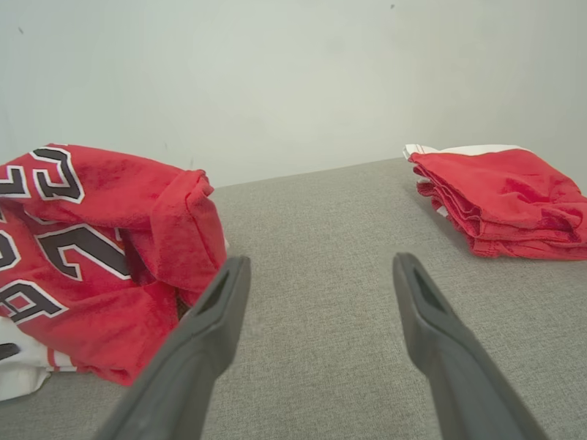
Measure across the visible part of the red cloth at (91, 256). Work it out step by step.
Physical span ≈ 13.0 cm
Edge pixels: (70, 356), (114, 152)
Span in the image = √((114 − 70)² + (356 − 152)²) = 209 px
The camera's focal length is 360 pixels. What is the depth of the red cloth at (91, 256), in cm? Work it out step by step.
Distance = focal length × physical span / span in the image = 360 × 13.0 / 209 = 22.4 cm
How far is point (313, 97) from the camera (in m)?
0.629
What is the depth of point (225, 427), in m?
0.204
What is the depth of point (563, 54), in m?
0.660
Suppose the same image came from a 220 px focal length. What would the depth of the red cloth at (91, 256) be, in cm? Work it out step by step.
Distance = focal length × physical span / span in the image = 220 × 13.0 / 209 = 13.7 cm
